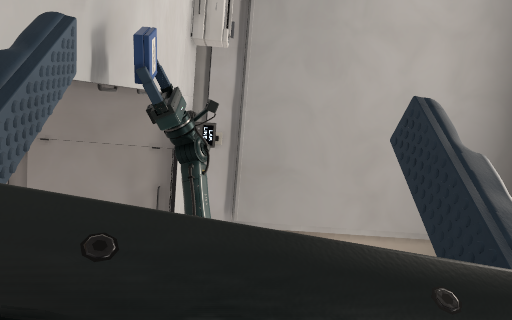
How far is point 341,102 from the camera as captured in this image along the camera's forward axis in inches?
119.57

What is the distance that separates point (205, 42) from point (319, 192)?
1.26m

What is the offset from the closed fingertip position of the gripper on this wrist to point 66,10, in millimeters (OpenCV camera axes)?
(-290, -205, 541)

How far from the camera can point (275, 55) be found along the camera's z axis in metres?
2.97

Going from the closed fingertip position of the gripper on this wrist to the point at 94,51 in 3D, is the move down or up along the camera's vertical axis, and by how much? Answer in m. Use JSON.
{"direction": "up", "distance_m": 0.179}

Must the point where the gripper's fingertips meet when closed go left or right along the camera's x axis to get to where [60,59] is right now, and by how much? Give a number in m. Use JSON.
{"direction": "left", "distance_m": 0.052}

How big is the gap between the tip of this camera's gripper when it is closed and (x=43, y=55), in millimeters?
63

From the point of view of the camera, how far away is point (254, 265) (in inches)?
2.47

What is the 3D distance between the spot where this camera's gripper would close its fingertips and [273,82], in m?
2.89

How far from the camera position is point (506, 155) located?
3.15 metres

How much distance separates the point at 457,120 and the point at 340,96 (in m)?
0.84

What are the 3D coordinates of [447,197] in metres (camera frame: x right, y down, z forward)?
(0.053, 0.010, 0.123)

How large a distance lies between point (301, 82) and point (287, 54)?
0.678ft

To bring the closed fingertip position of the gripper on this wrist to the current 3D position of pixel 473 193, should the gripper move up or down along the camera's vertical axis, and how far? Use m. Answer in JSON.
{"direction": "down", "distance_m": 0.034}

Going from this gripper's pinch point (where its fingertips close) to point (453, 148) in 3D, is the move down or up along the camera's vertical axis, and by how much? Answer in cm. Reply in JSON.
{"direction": "down", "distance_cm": 2.2}

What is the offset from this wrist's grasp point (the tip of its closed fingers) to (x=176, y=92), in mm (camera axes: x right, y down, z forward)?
(-168, -119, 811)

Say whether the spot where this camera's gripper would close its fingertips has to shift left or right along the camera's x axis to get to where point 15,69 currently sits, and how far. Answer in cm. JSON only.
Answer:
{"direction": "left", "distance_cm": 5.4}

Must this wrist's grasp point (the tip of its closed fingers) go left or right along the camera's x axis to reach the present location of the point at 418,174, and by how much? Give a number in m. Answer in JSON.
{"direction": "right", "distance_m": 0.053}

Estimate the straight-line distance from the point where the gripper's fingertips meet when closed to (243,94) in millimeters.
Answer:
2922

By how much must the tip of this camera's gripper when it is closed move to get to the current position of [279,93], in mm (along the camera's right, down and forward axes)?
(160, -420, 2857)
